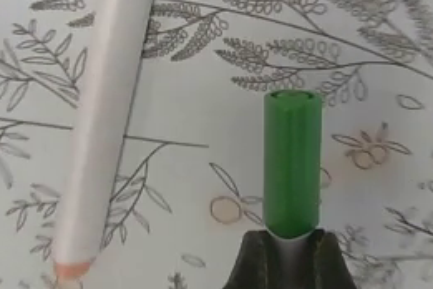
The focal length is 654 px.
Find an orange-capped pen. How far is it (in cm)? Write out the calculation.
Location: (123, 113)
Edge pixels: (91, 37), (141, 47)
Apparent size = √((141 - 91)² + (47 - 37)²) = 51 px
True size ≈ 1.3 cm
Distance = focal length × true size / apparent size = 654 × 1.3 / 51 = 16.7 cm
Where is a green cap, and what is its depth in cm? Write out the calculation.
Location: (294, 175)
Edge pixels: (264, 164), (321, 164)
Apparent size = 321 - 264 = 57 px
True size ≈ 1.2 cm
Distance = focal length × true size / apparent size = 654 × 1.2 / 57 = 13.8 cm
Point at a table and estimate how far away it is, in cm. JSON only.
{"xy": [206, 231], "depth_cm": 18.1}
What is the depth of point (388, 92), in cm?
16.1
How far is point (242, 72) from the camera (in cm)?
16.4
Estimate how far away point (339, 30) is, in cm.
15.8
